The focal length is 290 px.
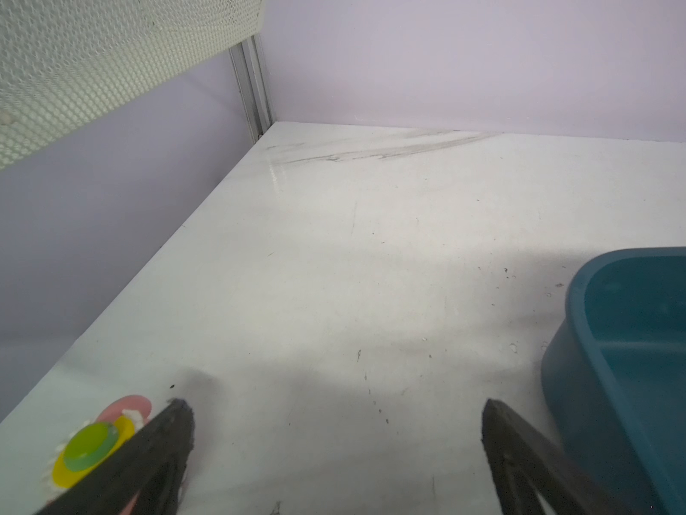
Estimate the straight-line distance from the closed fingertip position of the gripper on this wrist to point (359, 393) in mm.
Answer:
81

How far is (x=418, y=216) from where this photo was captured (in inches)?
10.62

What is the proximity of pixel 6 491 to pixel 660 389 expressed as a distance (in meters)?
0.349

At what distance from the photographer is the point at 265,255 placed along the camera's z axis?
251mm

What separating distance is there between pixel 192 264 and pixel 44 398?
119 mm

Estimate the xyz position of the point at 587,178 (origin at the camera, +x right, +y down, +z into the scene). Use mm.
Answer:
(242, -73, 288)

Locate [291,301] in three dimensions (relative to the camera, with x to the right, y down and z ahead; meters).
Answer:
(-0.039, 0.031, 0.217)

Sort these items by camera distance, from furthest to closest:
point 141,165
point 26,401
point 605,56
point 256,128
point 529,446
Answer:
point 256,128
point 605,56
point 141,165
point 26,401
point 529,446

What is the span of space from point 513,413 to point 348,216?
0.211 metres

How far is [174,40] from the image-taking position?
0.146 meters

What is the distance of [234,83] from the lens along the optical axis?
39.2 centimetres

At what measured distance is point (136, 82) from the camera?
13.7cm

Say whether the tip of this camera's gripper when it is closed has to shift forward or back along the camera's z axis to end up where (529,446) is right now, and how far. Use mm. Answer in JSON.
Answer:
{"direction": "back", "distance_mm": 19}

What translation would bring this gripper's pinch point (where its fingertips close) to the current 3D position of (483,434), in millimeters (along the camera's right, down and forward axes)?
(49, 6, 4)

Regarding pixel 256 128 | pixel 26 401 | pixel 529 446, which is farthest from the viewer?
pixel 256 128

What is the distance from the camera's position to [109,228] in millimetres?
257

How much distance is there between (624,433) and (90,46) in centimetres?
22.5

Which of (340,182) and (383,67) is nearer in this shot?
(340,182)

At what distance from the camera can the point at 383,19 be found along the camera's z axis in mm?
345

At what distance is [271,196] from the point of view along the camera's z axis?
1.010 feet

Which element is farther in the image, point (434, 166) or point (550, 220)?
point (434, 166)

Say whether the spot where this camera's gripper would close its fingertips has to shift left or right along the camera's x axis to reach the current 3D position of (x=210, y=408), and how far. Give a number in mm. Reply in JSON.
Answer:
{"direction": "left", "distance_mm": 77}

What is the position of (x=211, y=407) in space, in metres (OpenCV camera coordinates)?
(-0.078, 0.083, 0.172)

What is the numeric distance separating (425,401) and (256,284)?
0.474 ft

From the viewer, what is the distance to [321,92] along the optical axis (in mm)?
422

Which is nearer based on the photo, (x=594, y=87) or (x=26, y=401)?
(x=26, y=401)

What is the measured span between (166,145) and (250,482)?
30.2 cm
